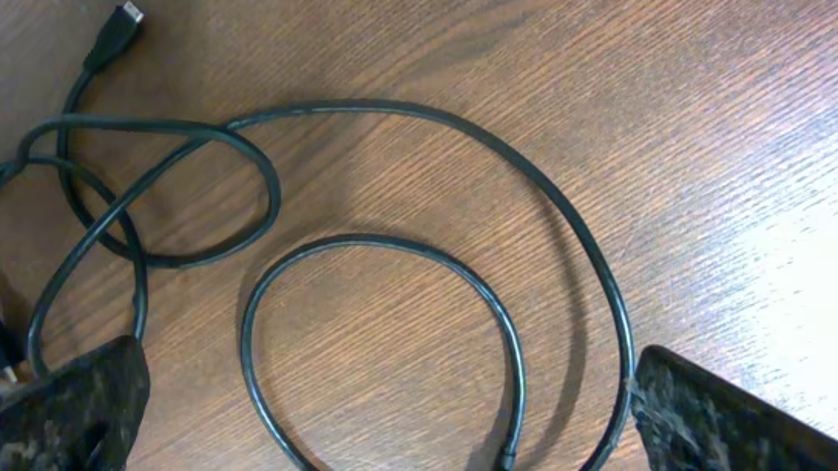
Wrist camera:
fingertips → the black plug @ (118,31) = 246 mm
